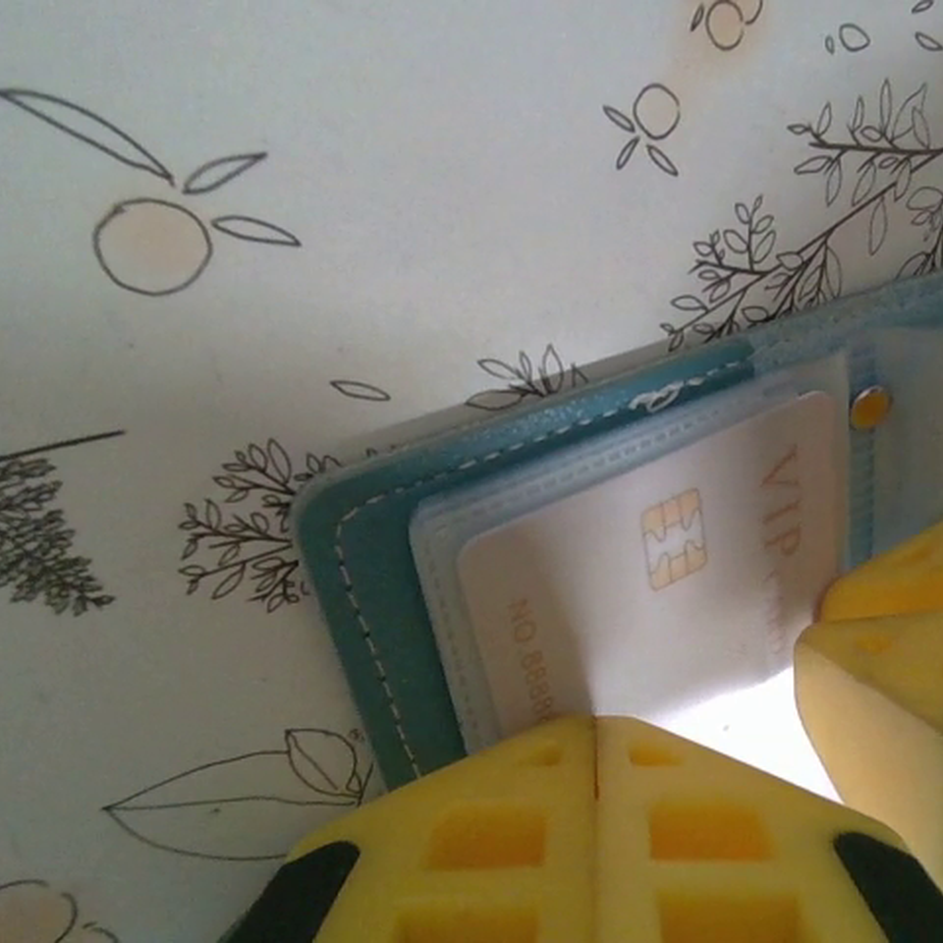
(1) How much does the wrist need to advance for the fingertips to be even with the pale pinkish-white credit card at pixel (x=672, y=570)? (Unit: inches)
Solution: Estimated 0.4 in.
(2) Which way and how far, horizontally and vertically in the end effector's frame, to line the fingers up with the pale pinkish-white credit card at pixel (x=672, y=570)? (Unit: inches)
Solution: It's 0.4 in to the right and 0.8 in up in the gripper's frame.
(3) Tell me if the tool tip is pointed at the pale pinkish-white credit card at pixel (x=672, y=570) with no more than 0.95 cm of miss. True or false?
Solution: False.
